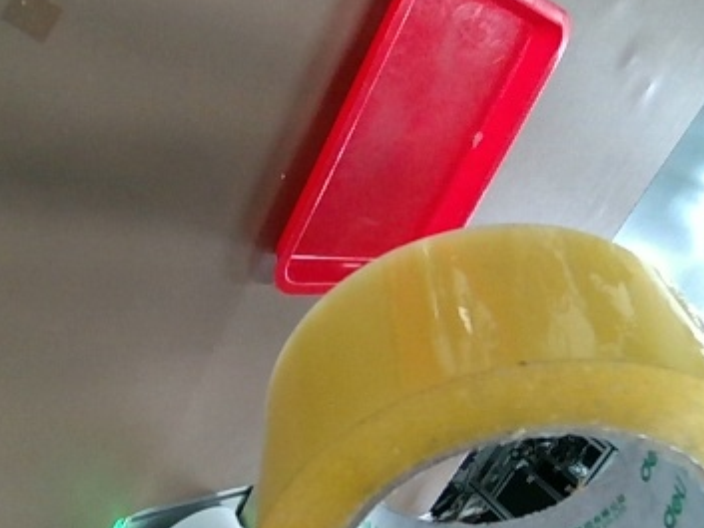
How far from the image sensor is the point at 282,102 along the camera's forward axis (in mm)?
627

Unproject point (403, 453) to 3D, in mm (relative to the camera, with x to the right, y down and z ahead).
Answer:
(9, 32, 130)

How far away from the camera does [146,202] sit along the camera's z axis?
23.25 inches

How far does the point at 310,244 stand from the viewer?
0.740 metres

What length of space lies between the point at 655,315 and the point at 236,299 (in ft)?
2.018

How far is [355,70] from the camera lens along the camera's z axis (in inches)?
26.11

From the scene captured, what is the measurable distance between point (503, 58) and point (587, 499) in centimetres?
64.4

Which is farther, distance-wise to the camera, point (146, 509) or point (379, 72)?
point (146, 509)

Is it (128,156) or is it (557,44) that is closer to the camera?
(128,156)

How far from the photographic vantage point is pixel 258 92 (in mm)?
604

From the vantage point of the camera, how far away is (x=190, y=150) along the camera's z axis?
591 mm

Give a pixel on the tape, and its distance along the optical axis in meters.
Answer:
[521,401], 0.126 meters

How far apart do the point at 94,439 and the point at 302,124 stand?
34.4cm

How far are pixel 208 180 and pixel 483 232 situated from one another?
48.8 centimetres

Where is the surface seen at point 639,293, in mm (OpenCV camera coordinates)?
(53, 6, 144)

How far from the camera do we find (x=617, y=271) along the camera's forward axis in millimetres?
148

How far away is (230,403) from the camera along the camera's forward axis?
823 mm

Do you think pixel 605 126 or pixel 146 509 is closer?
pixel 146 509
